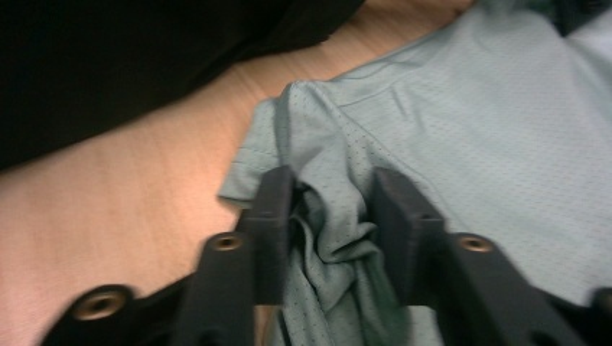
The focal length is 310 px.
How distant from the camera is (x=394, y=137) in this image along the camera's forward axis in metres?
0.133

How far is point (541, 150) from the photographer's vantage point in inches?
5.44

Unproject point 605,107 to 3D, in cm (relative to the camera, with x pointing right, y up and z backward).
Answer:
(14.8, 3.2, -15.4)

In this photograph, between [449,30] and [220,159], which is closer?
[220,159]

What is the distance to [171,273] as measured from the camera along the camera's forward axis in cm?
10.1

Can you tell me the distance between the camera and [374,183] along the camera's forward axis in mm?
94

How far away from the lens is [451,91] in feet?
0.497

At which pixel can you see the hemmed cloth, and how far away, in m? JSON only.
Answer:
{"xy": [329, 215], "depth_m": 0.086}

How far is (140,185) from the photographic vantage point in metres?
0.116

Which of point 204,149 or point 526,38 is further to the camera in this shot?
point 526,38

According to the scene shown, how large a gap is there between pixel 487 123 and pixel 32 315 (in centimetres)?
18.4

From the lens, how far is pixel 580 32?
0.560 feet

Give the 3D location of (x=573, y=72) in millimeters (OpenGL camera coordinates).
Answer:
(133, 50, -155)

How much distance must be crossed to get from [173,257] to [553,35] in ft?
0.676

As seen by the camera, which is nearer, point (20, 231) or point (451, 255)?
point (451, 255)

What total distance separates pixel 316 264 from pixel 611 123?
0.162 metres

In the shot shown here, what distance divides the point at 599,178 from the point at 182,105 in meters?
0.180

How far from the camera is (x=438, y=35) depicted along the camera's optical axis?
171mm
